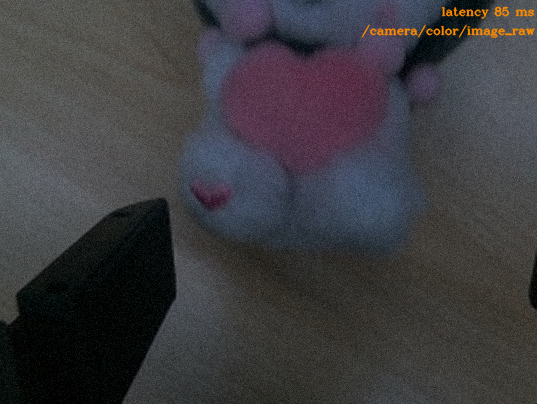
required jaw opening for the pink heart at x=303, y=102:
2 centimeters
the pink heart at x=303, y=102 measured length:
3 centimeters
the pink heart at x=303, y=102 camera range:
9 centimeters
